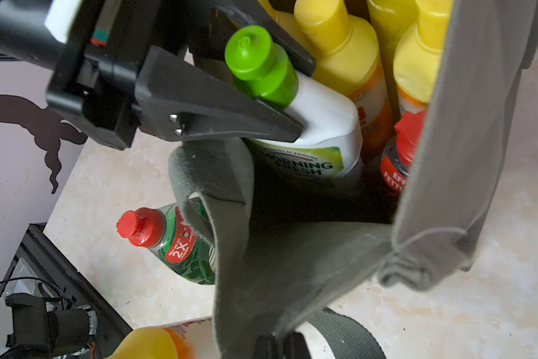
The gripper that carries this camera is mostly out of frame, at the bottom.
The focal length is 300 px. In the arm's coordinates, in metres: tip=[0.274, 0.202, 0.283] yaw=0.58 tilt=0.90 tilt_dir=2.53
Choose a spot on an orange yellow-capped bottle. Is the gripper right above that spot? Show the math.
Orange yellow-capped bottle: at (350, 69)
Where the gripper would land: (387, 318)
Offset right in the picture ≈ 0.017 m, ignoring height (the point only appears left of the landing spot because of the viewpoint)
Offset up in the picture ≈ 0.144 m
Picture right, in the arm's axes = (cos(yaw), sin(yaw)) = (cos(0.58), sin(0.58)) = (0.836, 0.548)
Picture up, in the arm's axes = (-sin(yaw), cos(yaw)) = (-0.548, 0.836)
Move = offset right × picture right + offset up × picture up = 0.017 × (0.836, 0.548) + 0.144 × (-0.548, 0.836) = (-0.065, 0.130) m
New position = tip + move = (0.274, 0.202) + (-0.065, 0.130) = (0.209, 0.332) m
Distance to move = √((-0.065)² + 0.130²) = 0.145 m
Lined up (within 0.02 m)? 0.145 ≥ 0.02, so no
